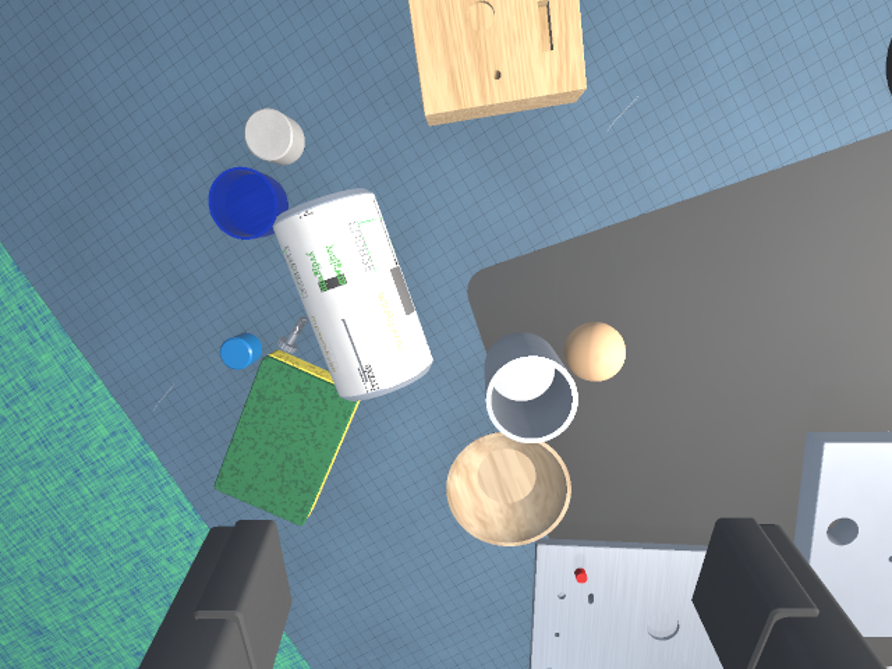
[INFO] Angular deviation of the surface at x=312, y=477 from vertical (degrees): 89°
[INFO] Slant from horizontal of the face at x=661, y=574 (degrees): 0°
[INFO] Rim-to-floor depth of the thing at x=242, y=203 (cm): 1.8 centimeters
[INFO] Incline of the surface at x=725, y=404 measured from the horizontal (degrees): 0°
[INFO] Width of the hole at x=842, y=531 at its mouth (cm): 2.1 centimeters
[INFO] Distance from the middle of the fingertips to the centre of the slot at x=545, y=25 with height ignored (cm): 18.8 centimeters
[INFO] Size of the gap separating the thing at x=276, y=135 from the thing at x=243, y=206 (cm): 0.8 centimeters
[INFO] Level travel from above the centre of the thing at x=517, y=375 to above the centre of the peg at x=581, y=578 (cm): 16.4 centimeters
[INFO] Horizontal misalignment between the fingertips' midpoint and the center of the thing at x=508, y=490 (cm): 11.2 centimeters
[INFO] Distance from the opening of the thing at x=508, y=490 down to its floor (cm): 2.2 centimeters
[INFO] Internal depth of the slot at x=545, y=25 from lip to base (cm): 0.9 centimeters
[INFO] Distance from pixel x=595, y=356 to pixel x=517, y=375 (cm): 6.3 centimeters
